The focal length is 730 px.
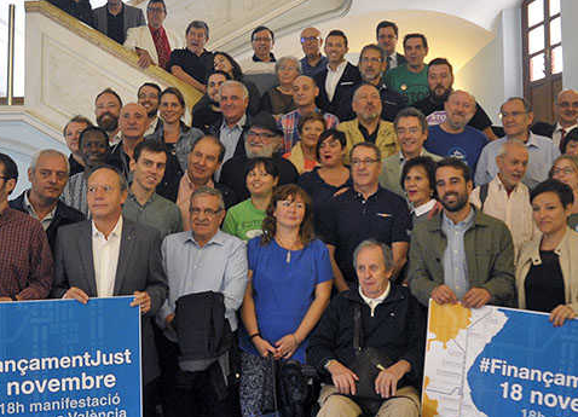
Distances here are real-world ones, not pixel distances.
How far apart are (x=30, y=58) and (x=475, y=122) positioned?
15.5 feet

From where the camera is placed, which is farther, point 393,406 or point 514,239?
point 514,239

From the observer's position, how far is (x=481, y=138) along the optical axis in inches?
198

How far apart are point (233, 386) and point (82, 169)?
1914mm

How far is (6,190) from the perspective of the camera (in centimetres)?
308

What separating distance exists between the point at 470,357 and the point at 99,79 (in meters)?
5.49

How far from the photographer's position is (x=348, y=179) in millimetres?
4254

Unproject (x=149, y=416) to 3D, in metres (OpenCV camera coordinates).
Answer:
(-0.72, 1.07, 3.77)

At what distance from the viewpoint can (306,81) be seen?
5.31 m

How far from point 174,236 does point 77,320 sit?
0.65 meters

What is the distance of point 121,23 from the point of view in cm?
810

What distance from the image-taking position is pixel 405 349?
3435mm

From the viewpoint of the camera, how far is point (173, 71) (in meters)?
7.66

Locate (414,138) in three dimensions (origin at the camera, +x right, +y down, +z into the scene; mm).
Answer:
(725, -414, 4326)

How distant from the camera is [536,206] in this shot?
3253mm

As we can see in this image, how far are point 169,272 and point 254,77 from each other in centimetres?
473

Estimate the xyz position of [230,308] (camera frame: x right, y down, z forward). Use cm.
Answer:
(-28, 48, 350)

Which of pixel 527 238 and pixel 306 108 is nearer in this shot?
pixel 527 238

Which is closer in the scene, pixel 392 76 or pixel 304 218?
pixel 304 218

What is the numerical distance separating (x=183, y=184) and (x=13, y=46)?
4770mm

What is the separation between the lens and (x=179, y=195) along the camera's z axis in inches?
171

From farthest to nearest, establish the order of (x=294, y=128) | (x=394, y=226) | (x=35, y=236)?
(x=294, y=128) → (x=394, y=226) → (x=35, y=236)

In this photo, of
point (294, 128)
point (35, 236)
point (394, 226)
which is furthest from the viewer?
point (294, 128)
